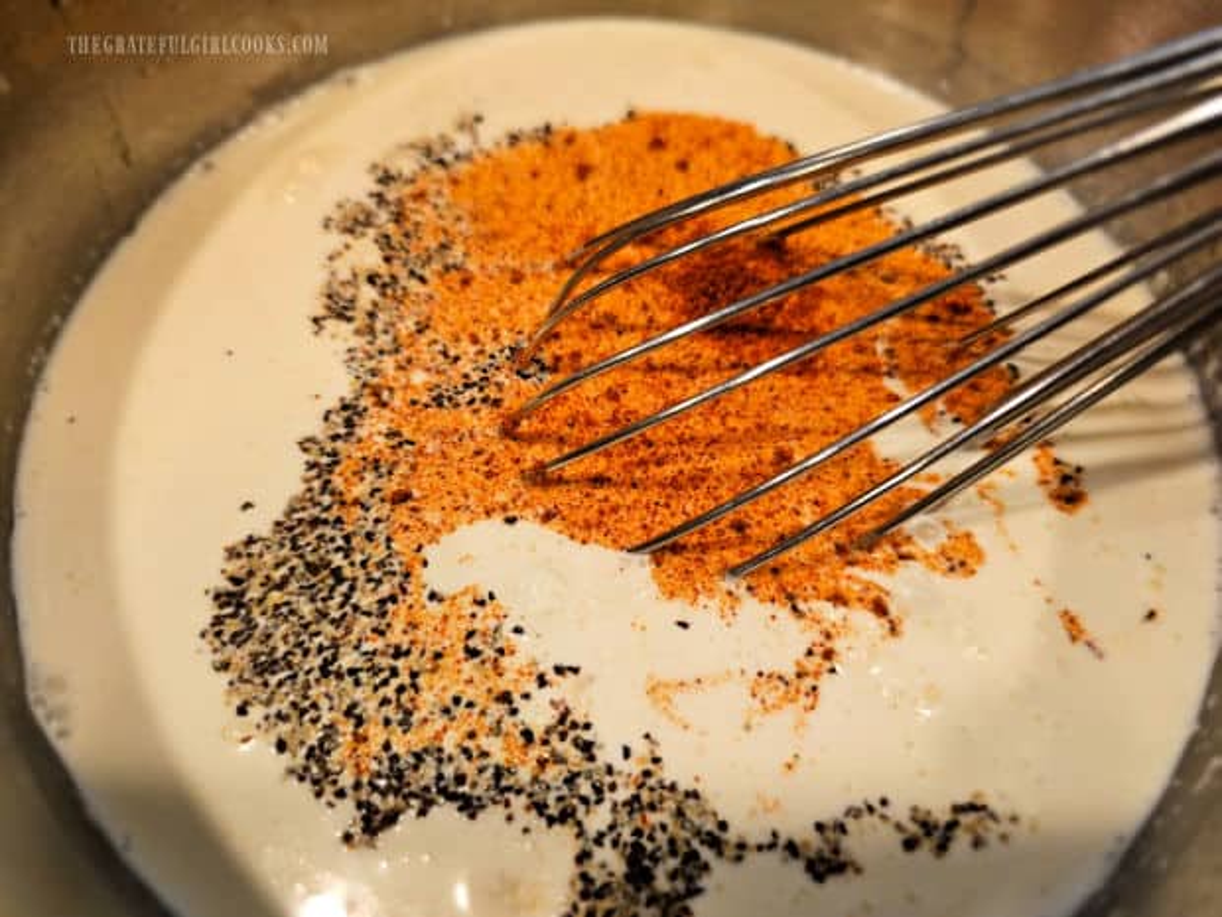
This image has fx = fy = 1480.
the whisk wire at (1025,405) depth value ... 23 centimeters
